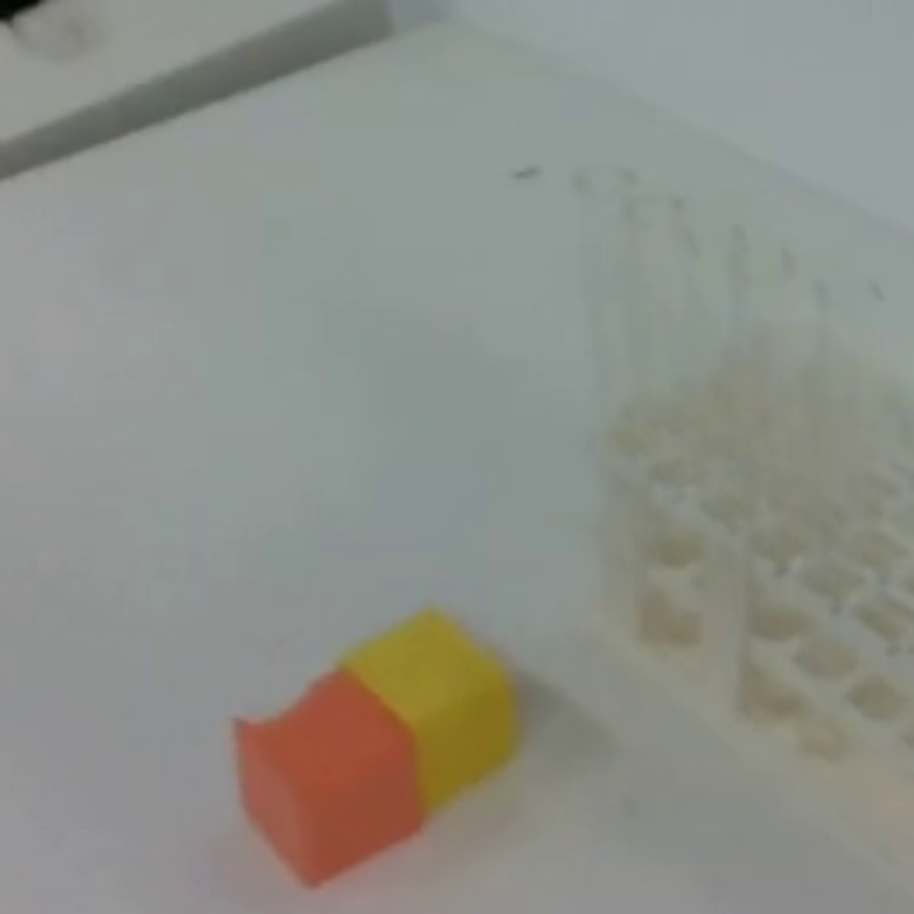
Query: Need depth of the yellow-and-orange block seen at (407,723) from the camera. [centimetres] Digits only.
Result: 56.3
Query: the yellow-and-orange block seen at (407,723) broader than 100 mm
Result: No
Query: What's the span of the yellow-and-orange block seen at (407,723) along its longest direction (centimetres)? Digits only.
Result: 7.9
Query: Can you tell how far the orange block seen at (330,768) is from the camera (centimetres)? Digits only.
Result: 55.1
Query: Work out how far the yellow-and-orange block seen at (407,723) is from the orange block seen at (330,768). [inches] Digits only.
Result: 1.0
